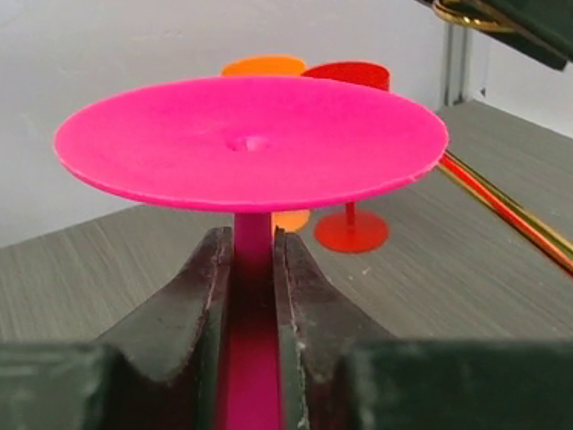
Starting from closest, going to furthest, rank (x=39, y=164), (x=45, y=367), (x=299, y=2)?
1. (x=45, y=367)
2. (x=39, y=164)
3. (x=299, y=2)

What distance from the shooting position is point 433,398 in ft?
0.111

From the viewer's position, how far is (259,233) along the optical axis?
12.0 cm

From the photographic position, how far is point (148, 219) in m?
0.667

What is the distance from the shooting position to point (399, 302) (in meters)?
0.528

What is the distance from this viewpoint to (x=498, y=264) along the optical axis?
1.847ft

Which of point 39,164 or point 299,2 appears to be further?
point 299,2

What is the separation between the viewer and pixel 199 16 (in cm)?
69.1

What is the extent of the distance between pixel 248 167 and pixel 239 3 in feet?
2.134

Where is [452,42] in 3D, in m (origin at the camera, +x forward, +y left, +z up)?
(0.887, -0.244, 0.255)

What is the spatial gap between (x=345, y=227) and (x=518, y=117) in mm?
355

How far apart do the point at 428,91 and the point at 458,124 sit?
113 mm

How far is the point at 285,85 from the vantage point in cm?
14.4

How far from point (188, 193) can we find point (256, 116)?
1.68 inches

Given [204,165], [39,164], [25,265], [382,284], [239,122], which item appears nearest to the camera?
[204,165]

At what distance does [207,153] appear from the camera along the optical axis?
0.374ft

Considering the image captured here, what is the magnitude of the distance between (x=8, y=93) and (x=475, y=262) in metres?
0.506

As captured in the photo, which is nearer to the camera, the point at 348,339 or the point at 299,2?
the point at 348,339

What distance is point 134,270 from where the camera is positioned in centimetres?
59.0

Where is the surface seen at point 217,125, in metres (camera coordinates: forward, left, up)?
(0.127, 0.015, 0.019)

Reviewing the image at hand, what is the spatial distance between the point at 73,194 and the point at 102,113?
63.1 cm

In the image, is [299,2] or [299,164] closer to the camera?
[299,164]

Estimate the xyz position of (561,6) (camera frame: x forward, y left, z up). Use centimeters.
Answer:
(20.2, -9.2, 7.0)
